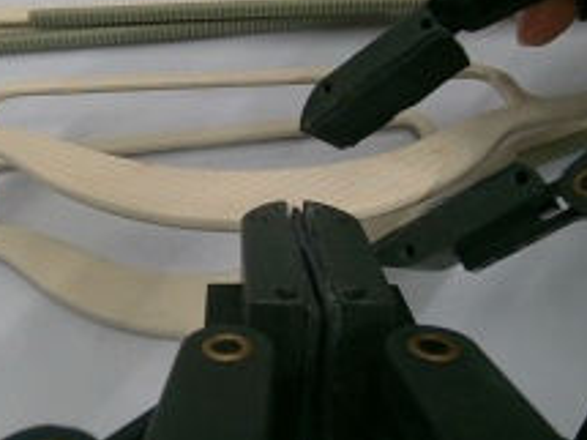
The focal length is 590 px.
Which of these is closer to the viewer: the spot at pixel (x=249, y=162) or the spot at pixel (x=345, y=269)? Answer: The spot at pixel (x=345, y=269).
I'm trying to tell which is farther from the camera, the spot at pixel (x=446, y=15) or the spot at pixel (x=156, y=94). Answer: The spot at pixel (x=156, y=94).
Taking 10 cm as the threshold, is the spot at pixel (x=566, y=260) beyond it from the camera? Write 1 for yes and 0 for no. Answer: 1
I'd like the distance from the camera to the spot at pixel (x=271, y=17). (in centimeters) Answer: 22.0 cm.
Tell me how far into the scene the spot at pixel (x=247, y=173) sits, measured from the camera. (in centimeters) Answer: 11.6 cm.
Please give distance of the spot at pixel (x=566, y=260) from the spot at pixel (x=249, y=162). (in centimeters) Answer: 10.4 cm.
